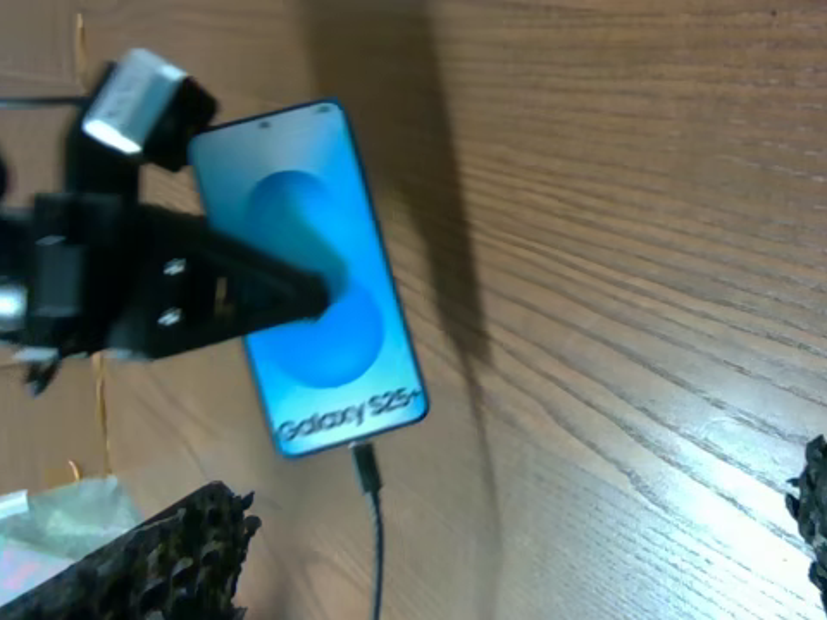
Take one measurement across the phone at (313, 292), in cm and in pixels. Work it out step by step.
True size ≈ 15.5 cm
Endpoints: (261, 115), (357, 437)
Size in the image = √((357 − 261)² + (437 − 115)²) = 336 px
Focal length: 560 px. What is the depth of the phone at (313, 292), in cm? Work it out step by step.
Distance from the camera = focal length × true size ÷ size in the image = 560 × 15.5 ÷ 336 = 25.8 cm
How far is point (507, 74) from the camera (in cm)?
25.5
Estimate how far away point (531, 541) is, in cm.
28.0
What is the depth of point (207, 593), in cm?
8.8
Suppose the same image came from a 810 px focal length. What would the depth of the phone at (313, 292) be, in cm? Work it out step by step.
Distance from the camera = focal length × true size ÷ size in the image = 810 × 15.5 ÷ 336 = 37.4 cm
